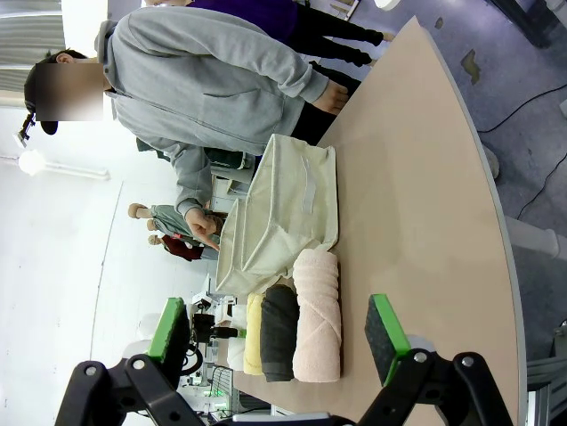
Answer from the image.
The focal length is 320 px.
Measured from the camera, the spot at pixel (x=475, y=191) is 30.1 centimetres away.
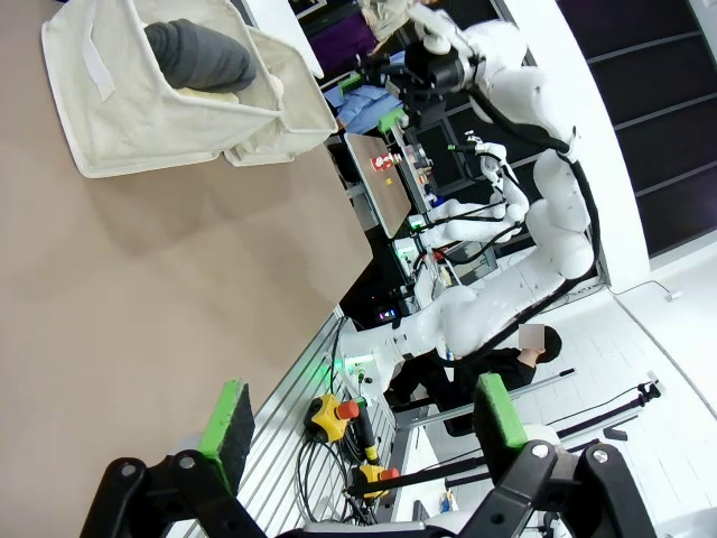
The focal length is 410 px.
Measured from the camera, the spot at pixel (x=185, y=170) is 50.7 centimetres away.
